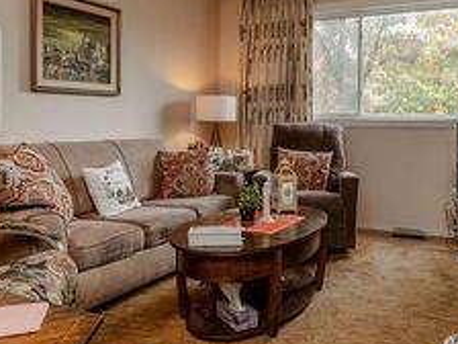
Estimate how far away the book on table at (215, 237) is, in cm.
240.6
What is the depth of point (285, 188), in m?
3.062
